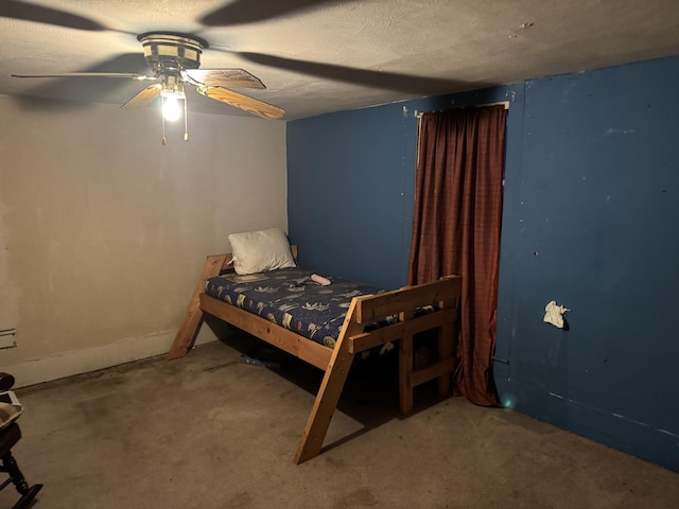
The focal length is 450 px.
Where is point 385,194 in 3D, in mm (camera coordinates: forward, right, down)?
(3545, 360, -467)

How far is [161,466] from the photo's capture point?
2.36m

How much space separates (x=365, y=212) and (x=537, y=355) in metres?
1.69

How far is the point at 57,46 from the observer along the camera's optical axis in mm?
1952

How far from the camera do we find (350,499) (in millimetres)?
2100

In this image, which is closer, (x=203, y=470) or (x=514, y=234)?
(x=203, y=470)

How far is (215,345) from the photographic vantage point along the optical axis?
410 centimetres

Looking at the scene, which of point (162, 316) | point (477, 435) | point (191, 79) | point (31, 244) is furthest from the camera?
point (162, 316)

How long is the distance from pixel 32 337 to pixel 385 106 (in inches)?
122

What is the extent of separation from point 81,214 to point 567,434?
3.60 metres

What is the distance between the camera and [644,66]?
223cm

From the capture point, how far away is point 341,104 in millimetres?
3484

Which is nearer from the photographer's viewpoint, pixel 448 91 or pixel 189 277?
pixel 448 91

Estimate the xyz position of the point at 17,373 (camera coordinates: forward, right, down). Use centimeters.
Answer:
(323, -229, 85)

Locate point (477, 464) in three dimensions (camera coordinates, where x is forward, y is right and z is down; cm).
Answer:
(236, 72, 109)

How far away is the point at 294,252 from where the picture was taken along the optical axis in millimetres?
4434

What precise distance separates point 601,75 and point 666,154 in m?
0.53

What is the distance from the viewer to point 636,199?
7.58ft

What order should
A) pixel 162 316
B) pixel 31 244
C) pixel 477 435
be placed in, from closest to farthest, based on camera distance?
pixel 477 435 < pixel 31 244 < pixel 162 316

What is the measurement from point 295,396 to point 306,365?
0.52 m

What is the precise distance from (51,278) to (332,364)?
2303mm

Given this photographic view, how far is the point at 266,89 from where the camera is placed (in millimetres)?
2885

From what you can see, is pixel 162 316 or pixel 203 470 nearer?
pixel 203 470
